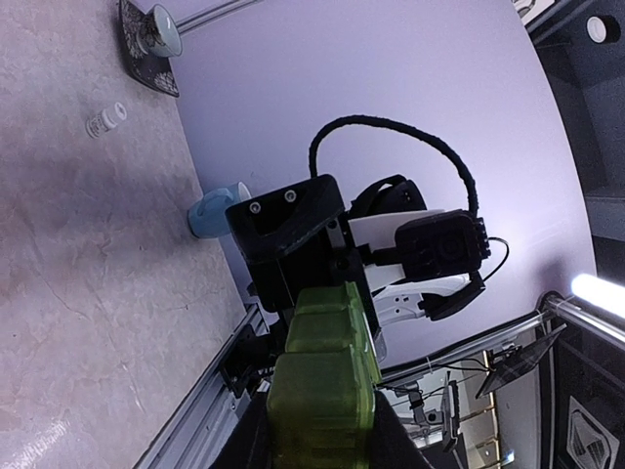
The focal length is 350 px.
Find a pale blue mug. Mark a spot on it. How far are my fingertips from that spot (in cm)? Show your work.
Where the fingertips would meet: pixel (317, 405), depth: about 9.4 cm
Pale blue mug: pixel (207, 214), depth: about 57.8 cm
Forward = object depth - fingertip depth = 57.8 - 9.4 = 48.4 cm
Right of the fingertips: about -18.5 cm
Down from the fingertips: about -8.6 cm
Total distance = sqrt(forward^2 + right^2 + down^2) = sqrt(48.4^2 + (-18.5)^2 + (-8.6)^2) = 52.5 cm
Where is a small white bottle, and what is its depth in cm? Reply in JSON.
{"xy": [107, 119], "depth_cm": 35.5}
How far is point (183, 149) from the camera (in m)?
0.668
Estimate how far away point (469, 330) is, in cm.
79.3
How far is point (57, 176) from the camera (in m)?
0.287
